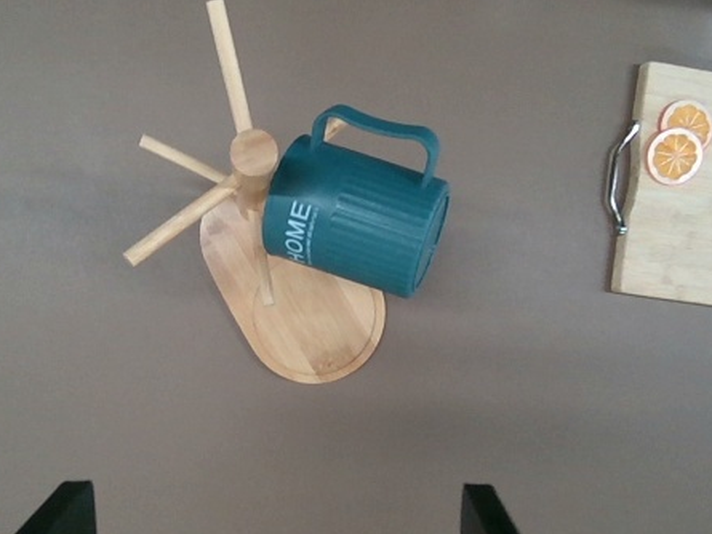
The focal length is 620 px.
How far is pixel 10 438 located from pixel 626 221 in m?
0.641

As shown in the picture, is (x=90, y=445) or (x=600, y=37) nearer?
(x=90, y=445)

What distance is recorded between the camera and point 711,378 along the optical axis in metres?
0.683

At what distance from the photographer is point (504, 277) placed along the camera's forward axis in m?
0.642

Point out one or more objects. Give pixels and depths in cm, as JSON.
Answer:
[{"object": "cup", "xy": [357, 226], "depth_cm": 35.6}]

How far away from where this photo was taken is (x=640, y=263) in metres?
0.650

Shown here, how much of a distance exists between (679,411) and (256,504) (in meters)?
0.456

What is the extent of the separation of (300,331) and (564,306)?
275mm

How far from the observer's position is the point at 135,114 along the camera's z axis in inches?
22.77

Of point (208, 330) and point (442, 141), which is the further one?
point (442, 141)

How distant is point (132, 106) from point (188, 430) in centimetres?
31.5

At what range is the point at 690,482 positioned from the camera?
67.8cm

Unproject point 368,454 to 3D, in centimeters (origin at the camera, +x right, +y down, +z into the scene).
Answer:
(1.2, 18.8, 61.6)

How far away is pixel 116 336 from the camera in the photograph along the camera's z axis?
0.573 metres

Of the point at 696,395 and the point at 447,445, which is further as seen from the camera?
the point at 696,395

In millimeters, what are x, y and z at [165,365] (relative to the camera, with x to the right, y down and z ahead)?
(-183, 94, 582)

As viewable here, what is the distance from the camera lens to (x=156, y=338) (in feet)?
1.903

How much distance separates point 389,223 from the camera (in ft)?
1.162
